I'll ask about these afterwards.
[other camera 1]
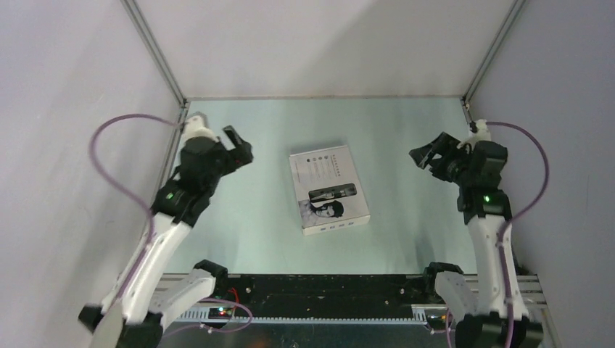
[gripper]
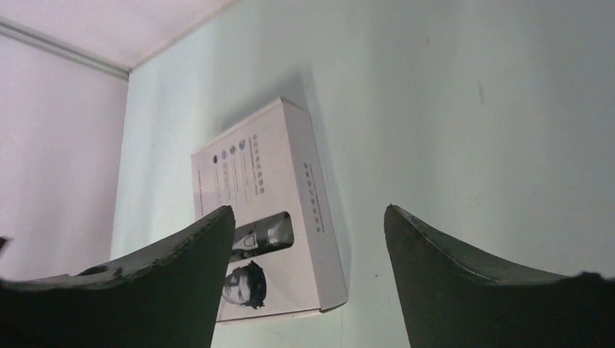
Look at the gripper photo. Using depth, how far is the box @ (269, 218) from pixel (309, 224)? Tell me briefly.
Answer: About 5.8 cm.
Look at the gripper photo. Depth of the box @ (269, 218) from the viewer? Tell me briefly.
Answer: Roughly 40.3 cm.
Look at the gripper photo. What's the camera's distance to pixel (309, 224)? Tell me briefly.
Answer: Estimated at 37.6 cm.
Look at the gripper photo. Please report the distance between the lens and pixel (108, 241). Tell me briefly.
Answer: About 84.0 cm.
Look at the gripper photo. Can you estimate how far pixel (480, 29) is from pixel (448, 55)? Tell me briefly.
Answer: Looks like 4.2 cm.
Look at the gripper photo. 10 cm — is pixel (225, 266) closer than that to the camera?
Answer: No.
